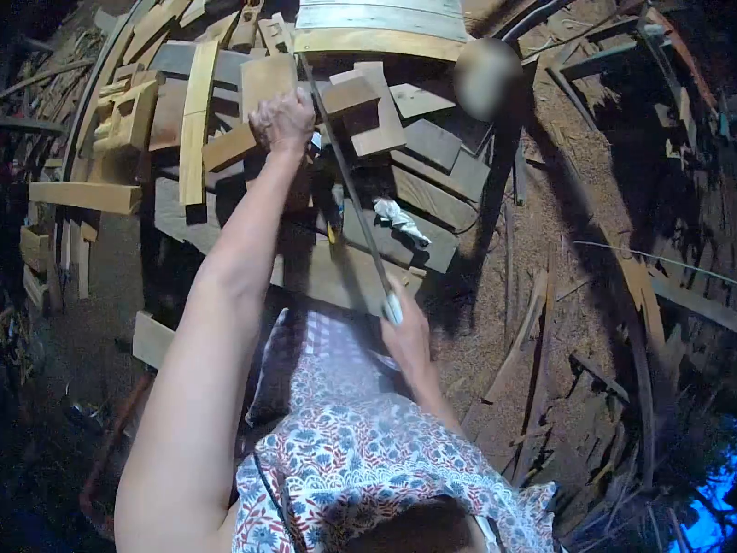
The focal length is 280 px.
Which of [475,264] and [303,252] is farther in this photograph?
[475,264]

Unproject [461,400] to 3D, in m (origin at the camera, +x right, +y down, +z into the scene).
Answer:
(0.483, 0.646, 1.327)

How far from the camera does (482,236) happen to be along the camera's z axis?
1202mm

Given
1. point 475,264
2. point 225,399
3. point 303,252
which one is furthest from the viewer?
point 475,264

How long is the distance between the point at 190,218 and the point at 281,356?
308 millimetres

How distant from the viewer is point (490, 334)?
137.9 centimetres

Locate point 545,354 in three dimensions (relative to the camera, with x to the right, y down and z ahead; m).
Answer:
(0.976, 0.434, 1.308)

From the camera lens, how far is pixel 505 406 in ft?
4.369

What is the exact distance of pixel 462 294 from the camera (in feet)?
4.119

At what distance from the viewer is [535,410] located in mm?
1277

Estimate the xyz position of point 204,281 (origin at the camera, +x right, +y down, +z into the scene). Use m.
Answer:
(-0.136, 0.004, 0.207)

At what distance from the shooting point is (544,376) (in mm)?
1303

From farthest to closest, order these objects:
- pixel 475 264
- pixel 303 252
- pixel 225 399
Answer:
pixel 475 264 → pixel 303 252 → pixel 225 399

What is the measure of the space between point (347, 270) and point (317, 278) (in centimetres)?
5.8

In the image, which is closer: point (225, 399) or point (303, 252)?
point (225, 399)

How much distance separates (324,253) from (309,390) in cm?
24.0

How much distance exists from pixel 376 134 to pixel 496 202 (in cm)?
98.9

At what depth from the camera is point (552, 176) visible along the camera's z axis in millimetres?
1187

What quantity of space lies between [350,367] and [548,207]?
1345 millimetres

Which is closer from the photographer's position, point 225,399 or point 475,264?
point 225,399

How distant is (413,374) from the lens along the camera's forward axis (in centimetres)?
36.9

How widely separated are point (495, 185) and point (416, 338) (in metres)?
1.067

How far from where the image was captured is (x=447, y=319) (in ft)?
4.214
